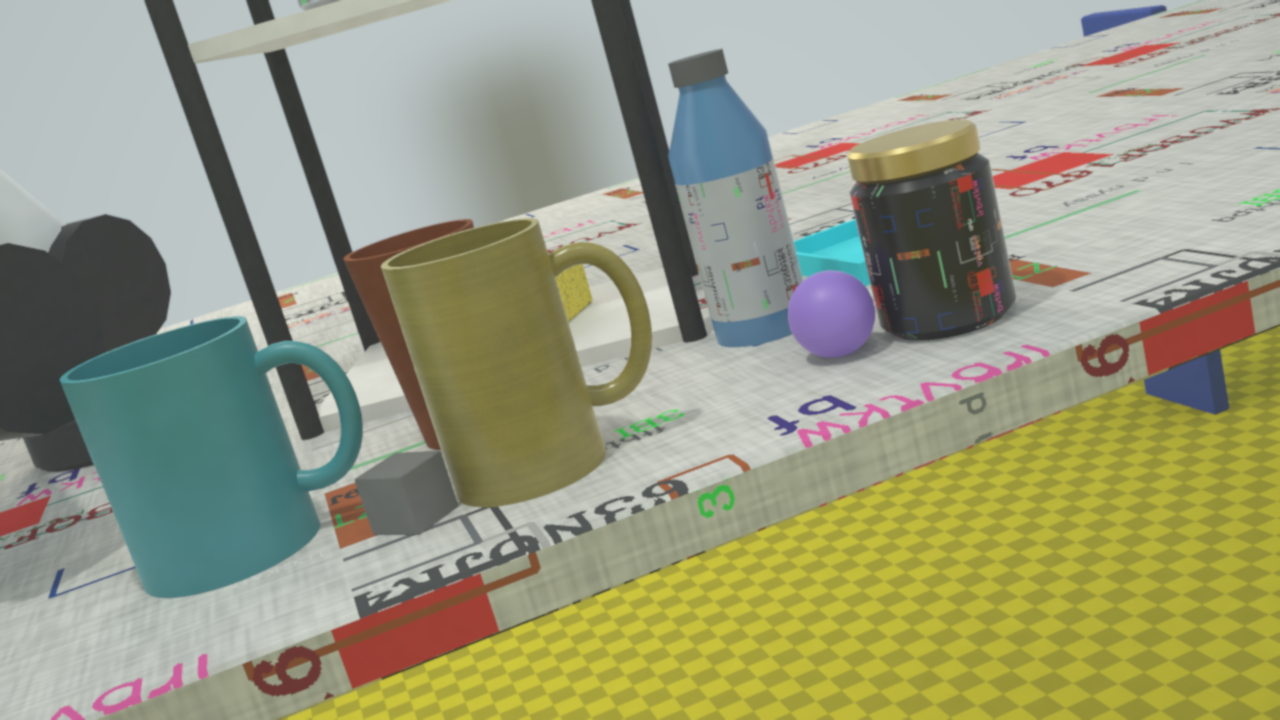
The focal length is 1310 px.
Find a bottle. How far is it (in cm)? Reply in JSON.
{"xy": [731, 205], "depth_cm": 68.7}
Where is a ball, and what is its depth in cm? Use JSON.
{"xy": [831, 314], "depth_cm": 62.5}
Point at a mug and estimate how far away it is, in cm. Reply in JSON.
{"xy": [509, 357], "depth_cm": 55.6}
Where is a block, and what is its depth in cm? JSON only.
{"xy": [406, 493], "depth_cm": 56.1}
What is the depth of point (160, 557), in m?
0.57
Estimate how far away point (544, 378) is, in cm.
56.5
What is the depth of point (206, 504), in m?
0.56
